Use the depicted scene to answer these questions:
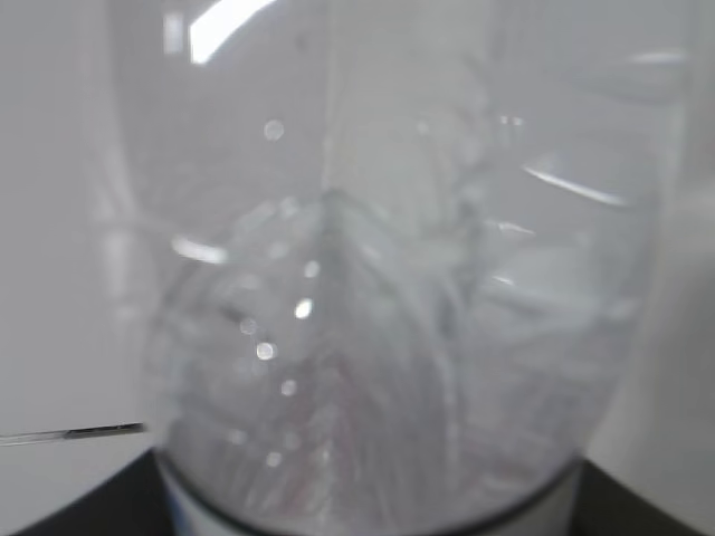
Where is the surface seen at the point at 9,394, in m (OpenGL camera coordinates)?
(-0.186, -0.078, -0.297)

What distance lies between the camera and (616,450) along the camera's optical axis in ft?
0.724

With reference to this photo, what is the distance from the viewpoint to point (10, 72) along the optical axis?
0.300 meters

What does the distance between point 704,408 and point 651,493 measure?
45mm

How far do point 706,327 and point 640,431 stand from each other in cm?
5.3

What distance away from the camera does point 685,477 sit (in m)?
0.184

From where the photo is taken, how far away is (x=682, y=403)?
18.6 cm

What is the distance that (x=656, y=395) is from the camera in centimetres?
19.8

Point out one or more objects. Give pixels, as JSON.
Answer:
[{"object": "blurred bottle", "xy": [380, 289]}]

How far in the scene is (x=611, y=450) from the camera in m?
0.223

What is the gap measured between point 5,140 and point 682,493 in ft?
1.145

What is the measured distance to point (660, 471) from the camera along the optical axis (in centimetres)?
19.5

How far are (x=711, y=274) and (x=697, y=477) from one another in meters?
0.066

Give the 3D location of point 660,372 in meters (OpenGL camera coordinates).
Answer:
(0.107, -0.043, -0.196)

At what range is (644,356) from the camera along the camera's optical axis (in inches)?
8.04
